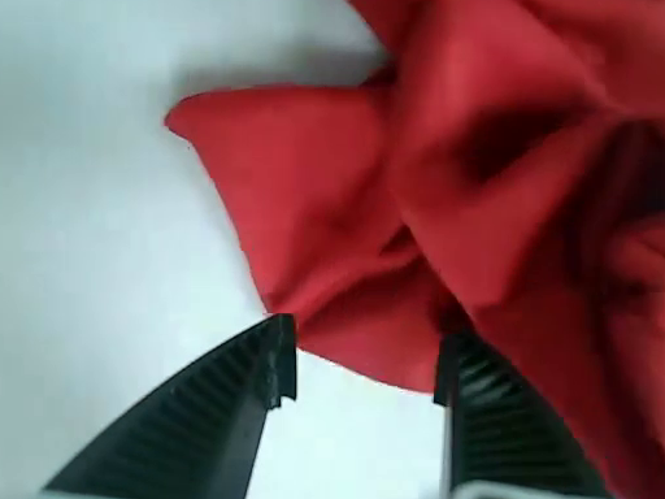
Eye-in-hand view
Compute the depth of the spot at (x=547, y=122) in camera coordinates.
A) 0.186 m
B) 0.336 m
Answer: A) 0.186 m
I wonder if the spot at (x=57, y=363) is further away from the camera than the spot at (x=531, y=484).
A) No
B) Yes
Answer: B) Yes
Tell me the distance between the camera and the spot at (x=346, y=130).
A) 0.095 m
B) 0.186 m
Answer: B) 0.186 m
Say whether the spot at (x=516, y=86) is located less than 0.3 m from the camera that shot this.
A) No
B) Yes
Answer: B) Yes
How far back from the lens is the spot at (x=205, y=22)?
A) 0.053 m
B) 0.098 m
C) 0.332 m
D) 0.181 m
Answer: D) 0.181 m
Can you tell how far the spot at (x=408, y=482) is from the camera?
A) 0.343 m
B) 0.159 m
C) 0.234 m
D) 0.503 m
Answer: C) 0.234 m
